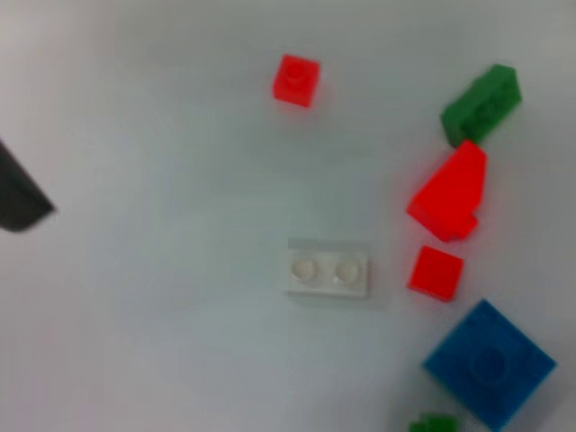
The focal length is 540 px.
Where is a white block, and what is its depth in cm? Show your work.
Position in the image: (328, 269)
Opposite edges: (287, 266), (370, 271)
Apparent size = sqrt((370 - 287)**2 + (271 - 266)**2) = 83 px
Physical size ~ 3.1 cm
Distance = focal length * physical size / apparent size = 540 * 3.1 / 83 = 20.2 cm
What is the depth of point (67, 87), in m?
0.232
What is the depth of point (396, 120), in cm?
22.1
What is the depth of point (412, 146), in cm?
21.8
